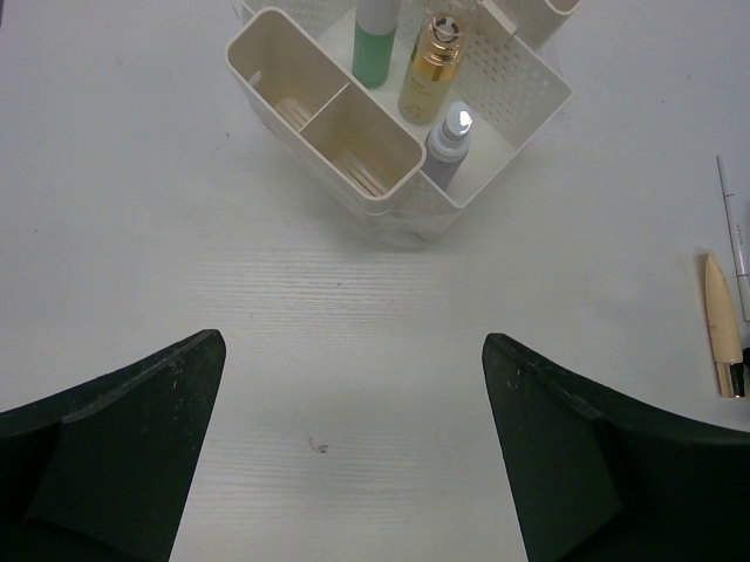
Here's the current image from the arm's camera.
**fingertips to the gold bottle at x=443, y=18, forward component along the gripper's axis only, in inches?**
9.8 in

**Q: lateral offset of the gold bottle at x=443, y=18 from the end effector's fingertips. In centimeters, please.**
5.3 cm right

